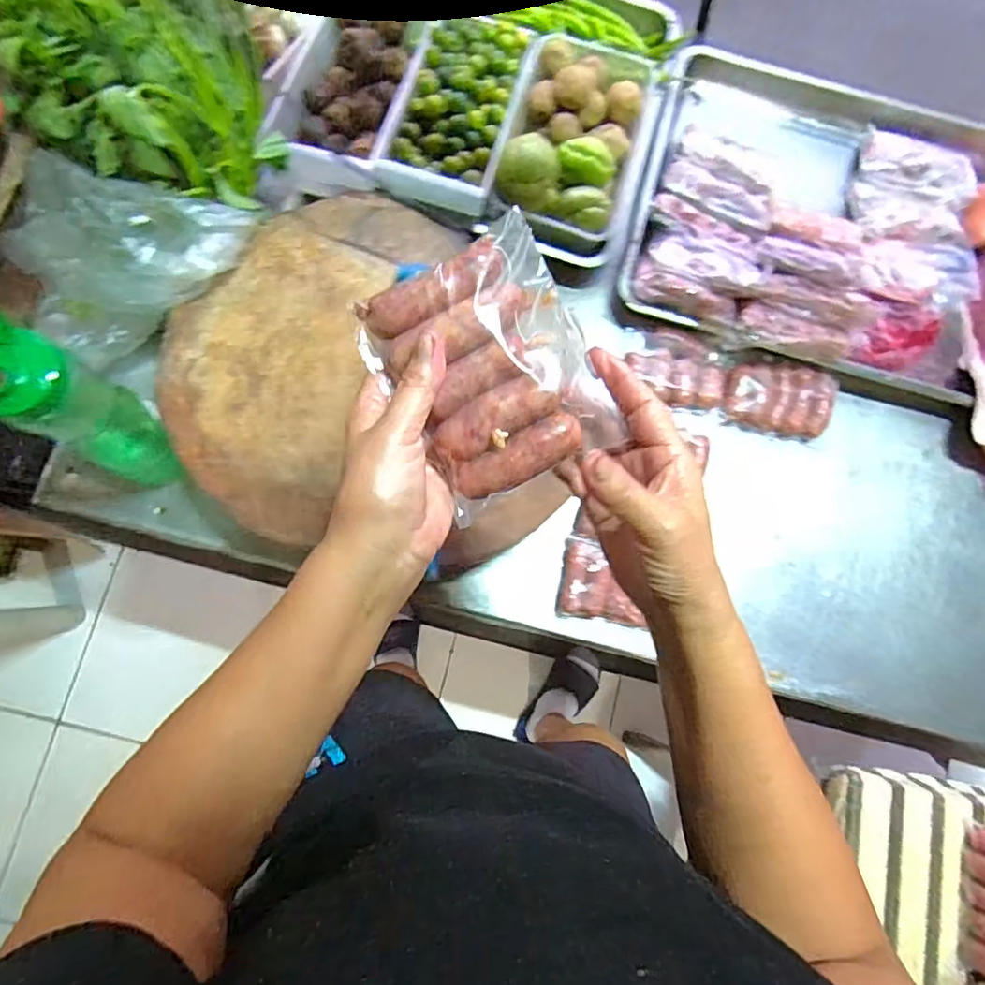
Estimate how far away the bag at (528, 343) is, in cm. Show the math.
Opposite edges: (508, 210), (625, 445)
Physical size ≈ 15.0 cm
Size in the image = √((625 − 508)² + (445 − 210)²) = 263 px
Focal length ≈ 560 px
Distance = focal length × physical size ÷ size in the image = 560 × 15.0 ÷ 263 = 31.9 cm
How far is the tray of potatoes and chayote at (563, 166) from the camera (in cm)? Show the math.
Opposite edges: (633, 58), (560, 264)
Physical size ≈ 26.9 cm
Size in the image = √((633 − 560)² + (264 − 58)²) = 219 px
Distance = focal length × physical size ÷ size in the image = 560 × 26.9 ÷ 219 = 68.8 cm
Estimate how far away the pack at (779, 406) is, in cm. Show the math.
Opposite edges: (723, 401), (835, 401)
Physical size ≈ 14.2 cm
Size in the image = 835 − 723 = 112 px
Distance = focal length × physical size ÷ size in the image = 560 × 14.2 ÷ 112 = 71.0 cm
